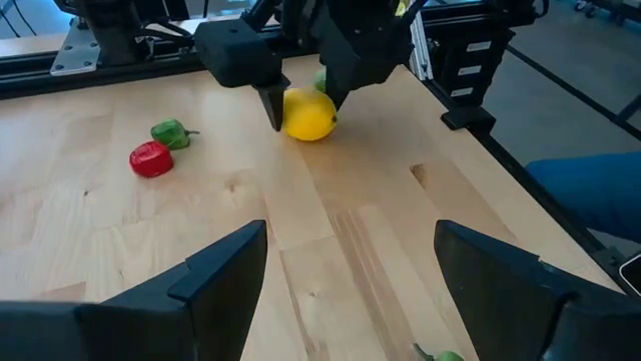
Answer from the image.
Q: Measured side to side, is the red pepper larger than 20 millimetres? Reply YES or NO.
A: YES.
